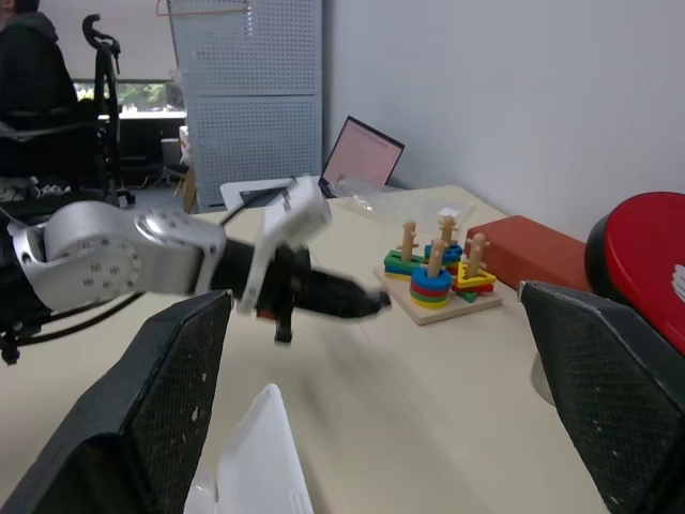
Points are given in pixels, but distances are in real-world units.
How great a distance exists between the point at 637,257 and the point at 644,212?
2.32 inches

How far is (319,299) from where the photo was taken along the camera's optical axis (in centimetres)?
33.4

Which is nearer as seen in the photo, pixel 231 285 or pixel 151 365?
pixel 151 365

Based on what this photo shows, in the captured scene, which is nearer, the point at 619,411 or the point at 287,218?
the point at 619,411

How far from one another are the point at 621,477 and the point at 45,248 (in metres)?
0.30

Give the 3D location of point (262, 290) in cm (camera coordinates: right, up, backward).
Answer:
(-5.4, -2.4, -30.8)

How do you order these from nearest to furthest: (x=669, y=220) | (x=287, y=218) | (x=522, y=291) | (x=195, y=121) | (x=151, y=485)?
(x=151, y=485) < (x=522, y=291) < (x=287, y=218) < (x=669, y=220) < (x=195, y=121)

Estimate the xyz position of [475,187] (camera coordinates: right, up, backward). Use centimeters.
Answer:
(29.7, 14.9, -90.3)

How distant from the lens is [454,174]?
38.01 inches

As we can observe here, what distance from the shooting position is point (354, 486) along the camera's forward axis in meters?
0.31

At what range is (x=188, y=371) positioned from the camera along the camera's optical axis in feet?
0.25

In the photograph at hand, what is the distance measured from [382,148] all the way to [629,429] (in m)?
1.11

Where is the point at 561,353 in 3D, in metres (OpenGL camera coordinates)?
(0.045, -0.020, -0.085)

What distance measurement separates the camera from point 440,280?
0.50 metres

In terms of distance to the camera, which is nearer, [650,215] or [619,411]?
[619,411]

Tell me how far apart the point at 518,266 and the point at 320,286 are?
336mm

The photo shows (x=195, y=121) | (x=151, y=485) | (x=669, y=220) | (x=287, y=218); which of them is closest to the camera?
(x=151, y=485)

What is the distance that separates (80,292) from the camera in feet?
0.86

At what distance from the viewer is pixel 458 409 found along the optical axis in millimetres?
387

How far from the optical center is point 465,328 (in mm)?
495

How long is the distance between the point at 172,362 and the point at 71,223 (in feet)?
0.77

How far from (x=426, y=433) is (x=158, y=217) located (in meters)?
0.28

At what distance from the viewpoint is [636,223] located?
16.69 inches
